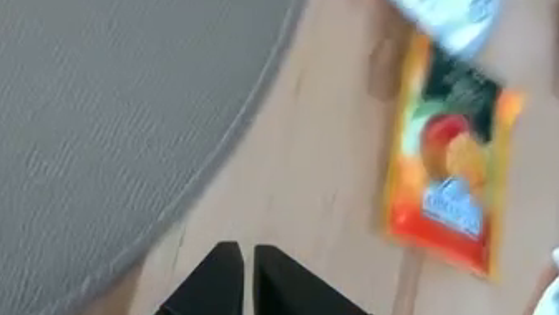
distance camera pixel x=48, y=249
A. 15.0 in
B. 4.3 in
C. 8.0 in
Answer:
B.
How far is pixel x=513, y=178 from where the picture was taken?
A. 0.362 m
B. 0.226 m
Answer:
B.
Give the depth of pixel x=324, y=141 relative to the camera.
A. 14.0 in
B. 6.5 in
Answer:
B.
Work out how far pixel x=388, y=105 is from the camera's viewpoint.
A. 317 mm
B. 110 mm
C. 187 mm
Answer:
C.
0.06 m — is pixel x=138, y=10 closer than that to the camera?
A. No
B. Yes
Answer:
A.
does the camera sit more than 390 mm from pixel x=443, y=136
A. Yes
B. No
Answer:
B.
